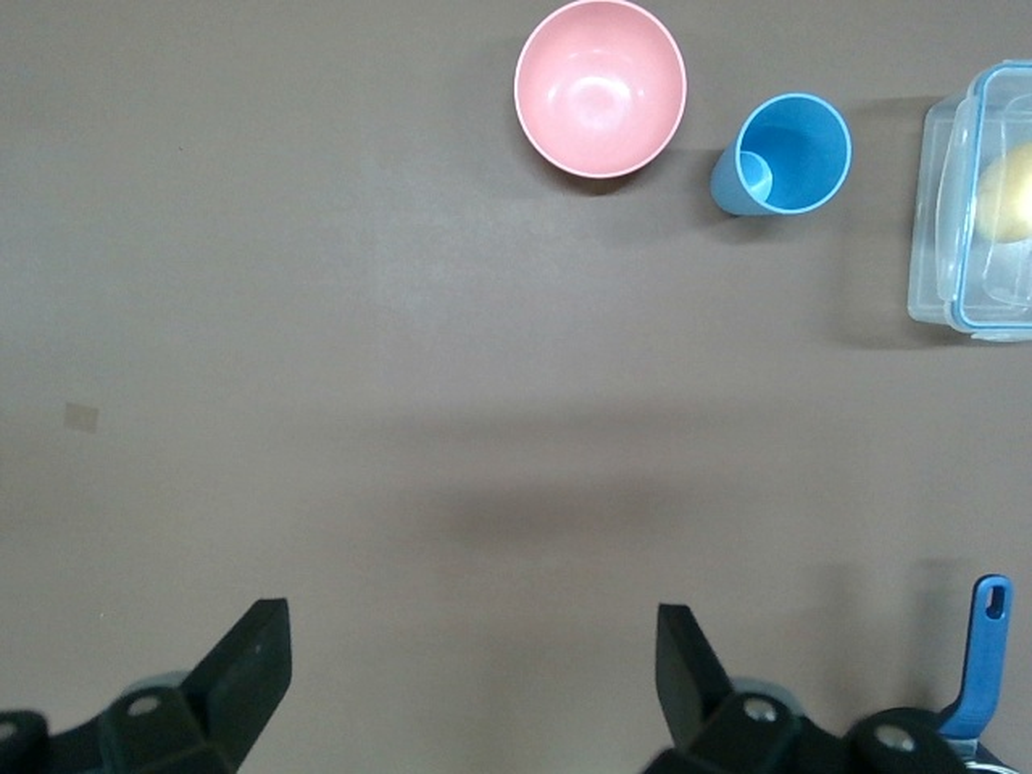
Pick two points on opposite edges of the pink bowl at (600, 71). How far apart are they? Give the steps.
True size ~ 13.6 cm
Edges: (515, 88), (686, 88)
Size in the image = 686 - 515 = 171 px
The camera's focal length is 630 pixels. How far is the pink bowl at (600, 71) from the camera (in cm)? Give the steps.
Distance = focal length * true size / size in the image = 630 * 13.6 / 171 = 50.1 cm
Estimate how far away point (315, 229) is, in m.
0.55
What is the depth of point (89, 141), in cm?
54.3
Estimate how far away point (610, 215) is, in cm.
55.3
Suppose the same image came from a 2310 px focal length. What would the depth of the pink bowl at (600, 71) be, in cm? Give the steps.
Distance = focal length * true size / size in the image = 2310 * 13.6 / 171 = 183.7 cm
